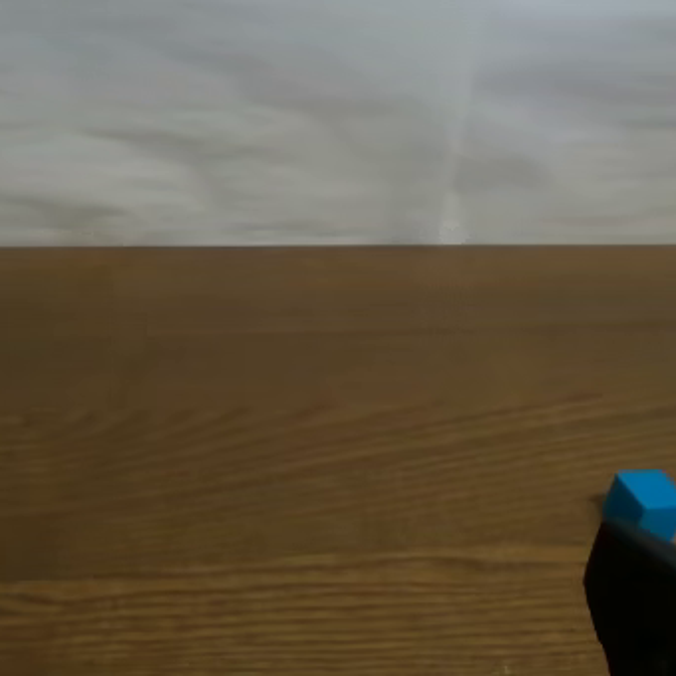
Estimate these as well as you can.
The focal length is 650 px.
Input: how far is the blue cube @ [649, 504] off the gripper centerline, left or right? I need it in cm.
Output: 17.8 cm to the right
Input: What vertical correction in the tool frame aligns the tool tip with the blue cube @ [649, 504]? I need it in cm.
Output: 15.1 cm down
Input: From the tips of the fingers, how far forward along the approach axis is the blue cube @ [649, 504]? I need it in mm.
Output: 186 mm
